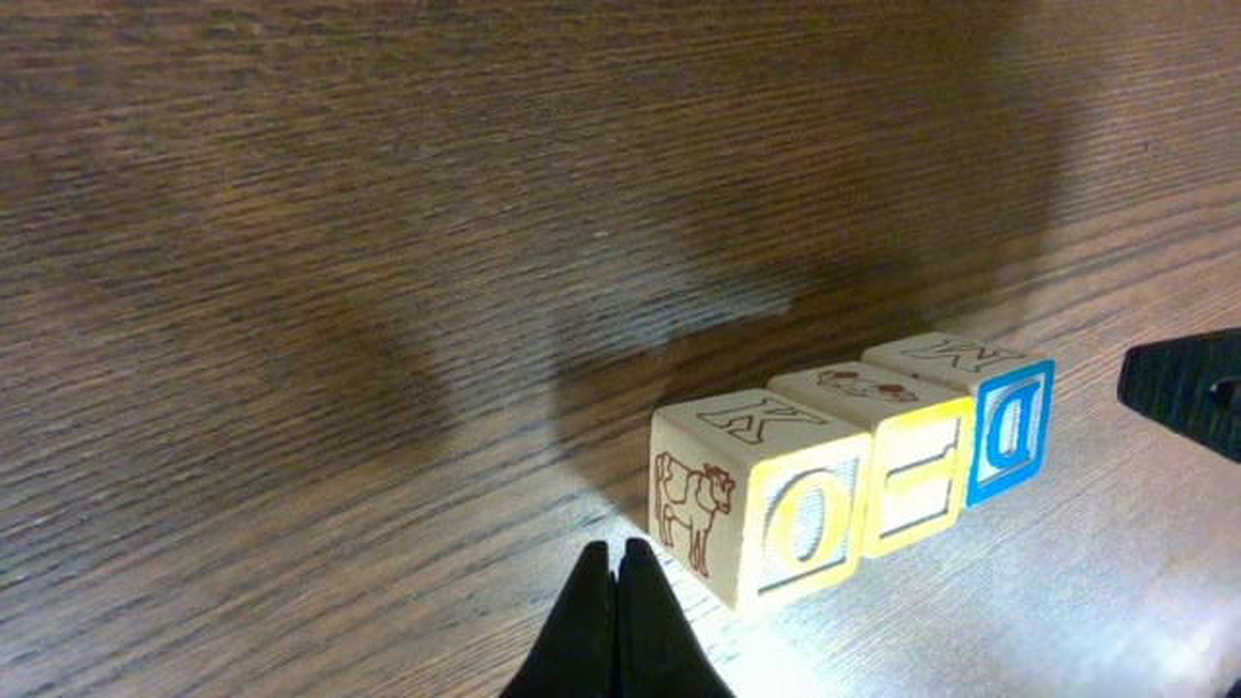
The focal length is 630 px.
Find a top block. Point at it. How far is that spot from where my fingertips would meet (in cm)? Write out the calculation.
Where the fingertips would meet: pixel (616, 573), depth ≈ 9.5 cm
Top block: pixel (1001, 375), depth ≈ 13.3 cm
Ahead = object depth - fingertip depth = 13.3 - 9.5 = 3.8 cm
Right of the fingertips ≈ 8.2 cm
Down from the fingertips ≈ -2.8 cm
Distance = √(ahead² + right² + down²) = √(3.8² + 8.2² + (-2.8)²) = 9.5 cm
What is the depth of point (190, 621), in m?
0.095
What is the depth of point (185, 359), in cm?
8.8
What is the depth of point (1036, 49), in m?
0.165
